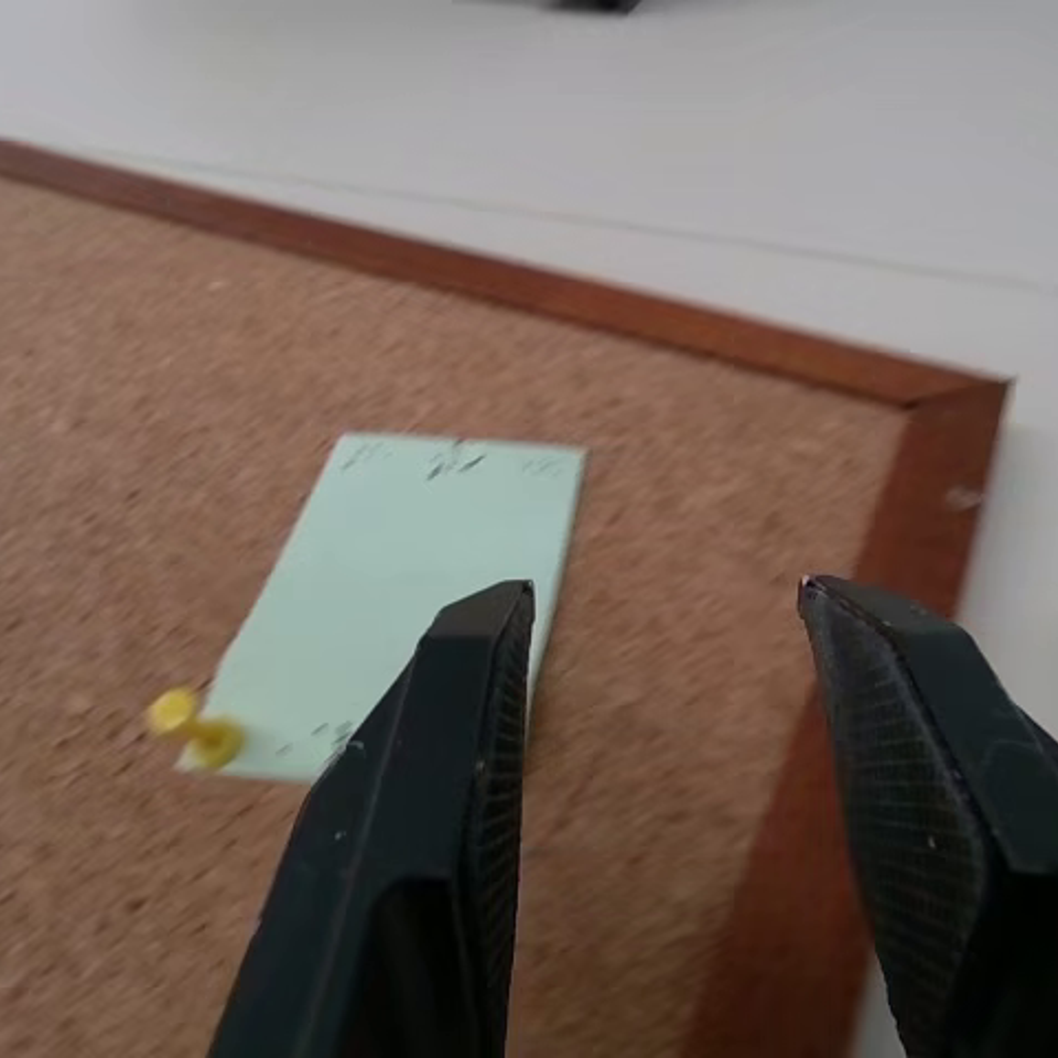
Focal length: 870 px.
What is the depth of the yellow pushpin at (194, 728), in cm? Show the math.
Real span: about 1.4 cm
Edge pixels: (156, 701), (235, 757)
Span in pixels = sqrt((235 - 156)^2 + (757 - 701)^2) = 97 px
Distance from the camera = focal length * real span / span in pixels = 870 * 1.4 / 97 = 12.6 cm
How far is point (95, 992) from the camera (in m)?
0.104
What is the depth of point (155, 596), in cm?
14.7
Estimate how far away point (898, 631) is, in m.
0.078
